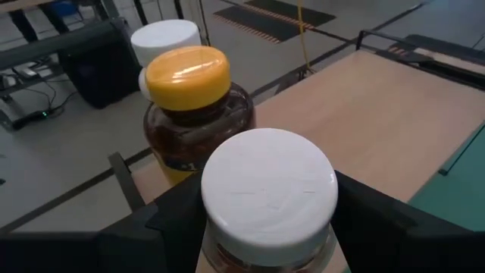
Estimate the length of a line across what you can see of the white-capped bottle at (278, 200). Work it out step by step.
Real size ≈ 4.4 cm
Edges: (203, 200), (337, 200)
Size in pixels = 337 − 203 = 134 px
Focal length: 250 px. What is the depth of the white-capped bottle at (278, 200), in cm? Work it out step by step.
Distance from the camera = focal length × real size ÷ size in pixels = 250 × 4.4 ÷ 134 = 8.2 cm
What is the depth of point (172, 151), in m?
0.146
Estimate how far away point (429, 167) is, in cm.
22.8
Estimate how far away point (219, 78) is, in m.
0.134
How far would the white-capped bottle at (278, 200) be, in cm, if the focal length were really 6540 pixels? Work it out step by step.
Distance from the camera = focal length × real size ÷ size in pixels = 6540 × 4.4 ÷ 134 = 214.7 cm
